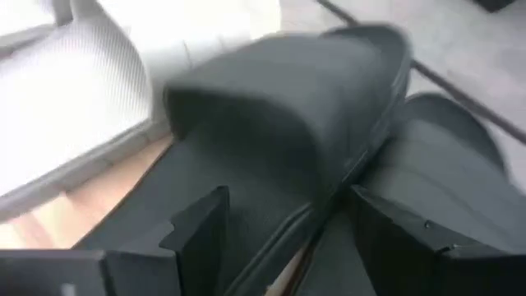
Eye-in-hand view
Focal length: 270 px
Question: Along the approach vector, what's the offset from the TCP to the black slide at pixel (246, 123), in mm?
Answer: 19

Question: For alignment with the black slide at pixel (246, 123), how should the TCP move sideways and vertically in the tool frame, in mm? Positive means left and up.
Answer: 18, 25

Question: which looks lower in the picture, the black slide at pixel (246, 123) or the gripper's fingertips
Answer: the gripper's fingertips

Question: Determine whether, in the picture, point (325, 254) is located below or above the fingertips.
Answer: below

